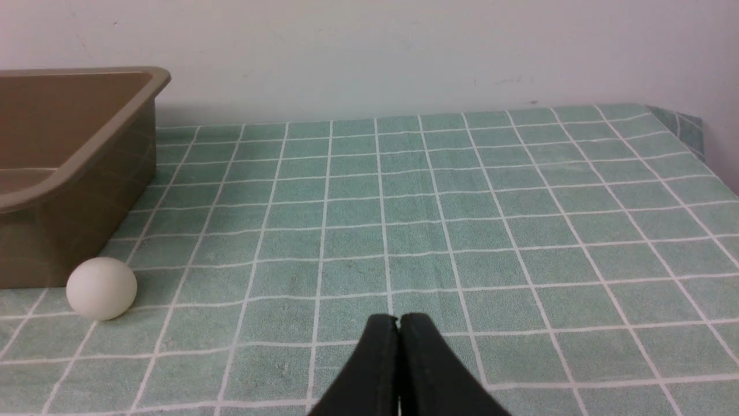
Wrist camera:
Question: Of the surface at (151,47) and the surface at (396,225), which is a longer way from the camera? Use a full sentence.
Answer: Looking at the surface at (151,47) and the surface at (396,225), the one further back is the surface at (151,47).

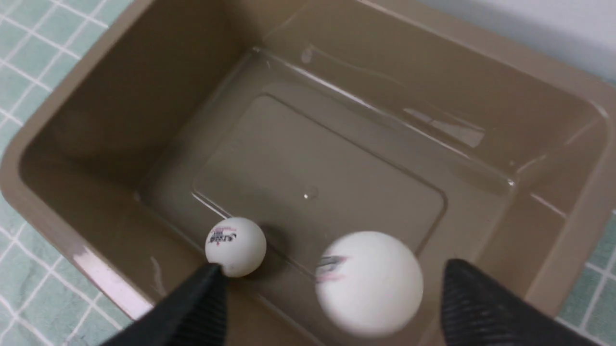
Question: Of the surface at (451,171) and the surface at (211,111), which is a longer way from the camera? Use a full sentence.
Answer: Looking at the surface at (451,171) and the surface at (211,111), the one further back is the surface at (211,111).

